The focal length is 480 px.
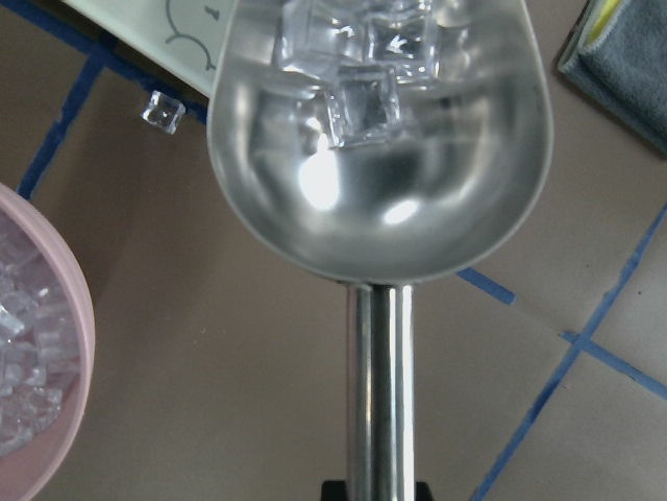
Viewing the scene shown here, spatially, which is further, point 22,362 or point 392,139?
point 22,362

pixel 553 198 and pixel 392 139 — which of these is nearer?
pixel 392 139

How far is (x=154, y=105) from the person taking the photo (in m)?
0.292

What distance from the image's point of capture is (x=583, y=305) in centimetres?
37.5

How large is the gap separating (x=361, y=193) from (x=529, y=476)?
353 millimetres

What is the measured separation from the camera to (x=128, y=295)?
310mm

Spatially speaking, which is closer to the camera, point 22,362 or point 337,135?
point 337,135

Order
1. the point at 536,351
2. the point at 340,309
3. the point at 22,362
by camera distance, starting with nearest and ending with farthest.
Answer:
1. the point at 22,362
2. the point at 340,309
3. the point at 536,351

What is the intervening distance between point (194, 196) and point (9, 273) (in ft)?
0.356

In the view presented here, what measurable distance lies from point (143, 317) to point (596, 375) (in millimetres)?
350

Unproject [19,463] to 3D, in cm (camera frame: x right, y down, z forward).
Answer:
(-16.8, 11.4, 25.5)

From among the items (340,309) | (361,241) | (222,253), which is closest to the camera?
(361,241)

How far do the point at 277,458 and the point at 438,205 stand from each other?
0.270 meters

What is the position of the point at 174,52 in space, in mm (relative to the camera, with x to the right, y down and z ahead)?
(-95, -116, 286)

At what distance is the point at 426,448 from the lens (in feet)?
1.228

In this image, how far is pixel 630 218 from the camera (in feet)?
1.206

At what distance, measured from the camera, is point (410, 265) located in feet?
0.444

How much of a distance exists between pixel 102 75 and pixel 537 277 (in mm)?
324

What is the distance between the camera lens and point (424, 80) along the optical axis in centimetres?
15.8

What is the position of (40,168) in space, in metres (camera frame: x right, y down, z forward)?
(-0.176, -0.048, 0.287)

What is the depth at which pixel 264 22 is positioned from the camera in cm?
15.8

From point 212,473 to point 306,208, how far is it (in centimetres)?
27.0

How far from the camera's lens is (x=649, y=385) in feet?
1.316
